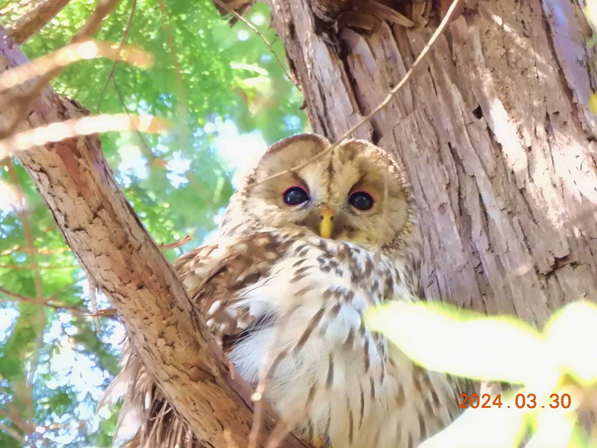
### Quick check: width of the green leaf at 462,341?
3 centimeters

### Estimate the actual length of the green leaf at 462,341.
9 centimeters

